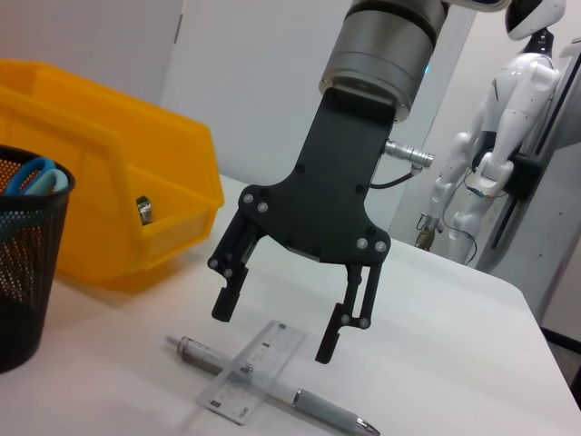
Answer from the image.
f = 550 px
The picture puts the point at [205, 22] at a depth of 3 feet.
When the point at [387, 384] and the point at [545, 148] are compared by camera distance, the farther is the point at [545, 148].
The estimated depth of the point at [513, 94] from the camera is 6 feet.
